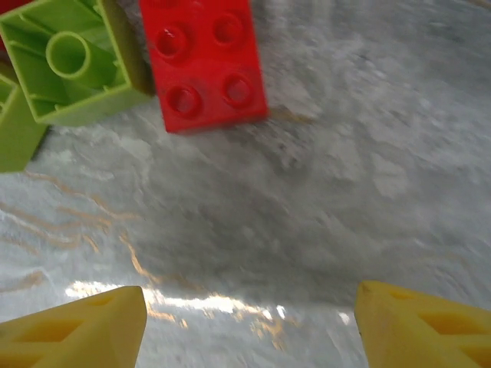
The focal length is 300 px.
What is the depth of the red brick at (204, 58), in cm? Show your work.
Actual size ~ 3.1 cm
Edges: (152, 68), (257, 49)
Size in pixels = sqrt((257 - 152)**2 + (68 - 49)**2) = 107 px
Depth = focal length * actual size / size in pixels = 300 * 3.1 / 107 = 8.7 cm
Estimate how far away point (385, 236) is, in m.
0.108
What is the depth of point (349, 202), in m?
0.108
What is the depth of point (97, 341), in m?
0.067
